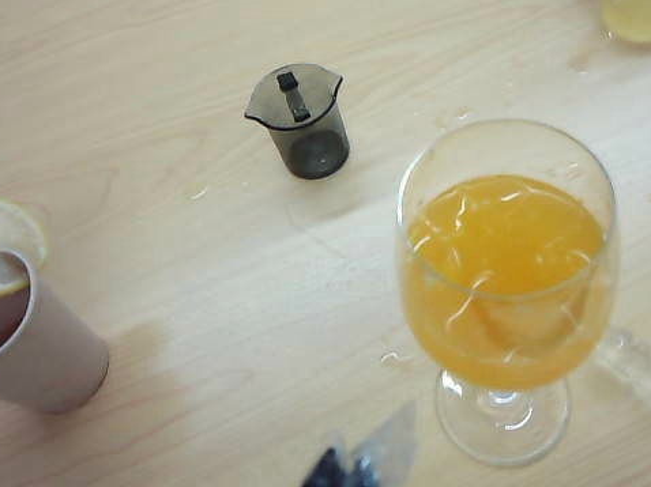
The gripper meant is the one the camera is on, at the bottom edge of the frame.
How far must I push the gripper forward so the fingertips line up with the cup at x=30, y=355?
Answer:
~18.4 centimetres.
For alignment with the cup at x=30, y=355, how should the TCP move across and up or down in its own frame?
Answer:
18.7 centimetres to the left; 13.6 centimetres down.
